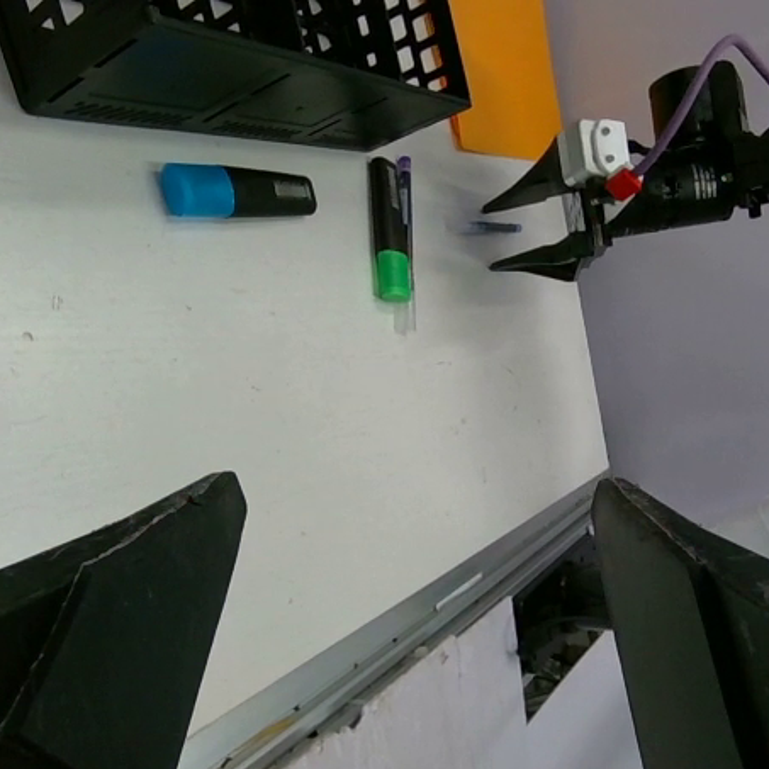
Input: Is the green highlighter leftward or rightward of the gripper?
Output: From what I can see, left.
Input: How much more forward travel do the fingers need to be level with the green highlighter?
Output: 28.6 cm in the pointing direction.
